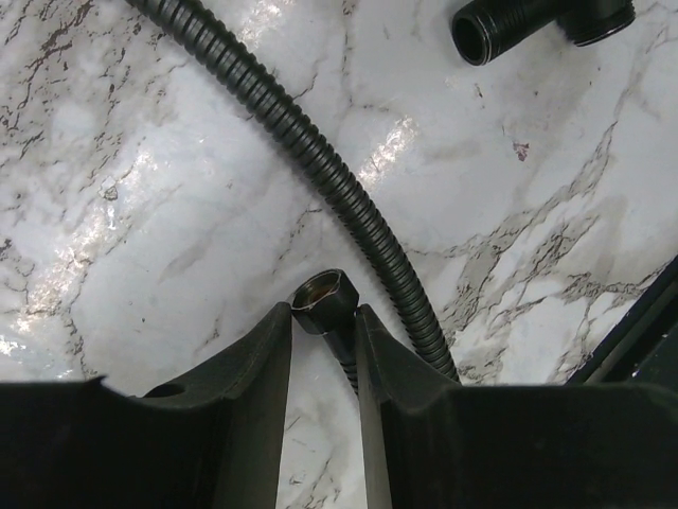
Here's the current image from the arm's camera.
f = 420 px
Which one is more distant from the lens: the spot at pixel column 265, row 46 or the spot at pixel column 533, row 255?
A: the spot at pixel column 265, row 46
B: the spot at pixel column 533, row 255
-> B
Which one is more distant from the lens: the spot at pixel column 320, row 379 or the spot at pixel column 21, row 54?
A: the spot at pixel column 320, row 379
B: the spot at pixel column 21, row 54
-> A
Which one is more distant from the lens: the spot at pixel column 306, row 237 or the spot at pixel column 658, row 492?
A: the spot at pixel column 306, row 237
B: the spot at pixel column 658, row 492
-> A
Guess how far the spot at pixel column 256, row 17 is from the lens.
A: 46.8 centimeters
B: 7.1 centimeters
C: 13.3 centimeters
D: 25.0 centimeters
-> C
